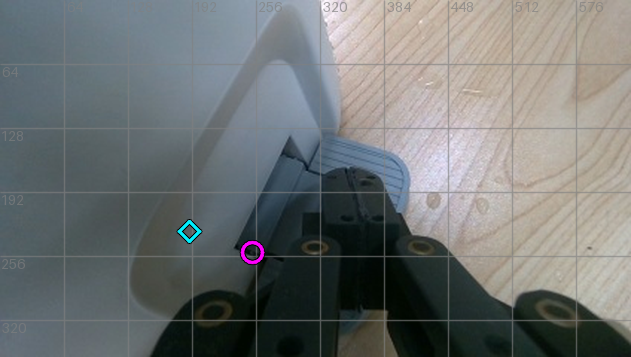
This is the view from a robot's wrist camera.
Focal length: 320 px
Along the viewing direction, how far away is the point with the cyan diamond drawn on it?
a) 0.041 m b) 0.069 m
b
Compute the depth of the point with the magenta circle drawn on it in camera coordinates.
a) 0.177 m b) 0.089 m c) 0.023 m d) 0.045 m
b
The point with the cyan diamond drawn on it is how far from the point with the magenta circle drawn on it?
0.024 m.
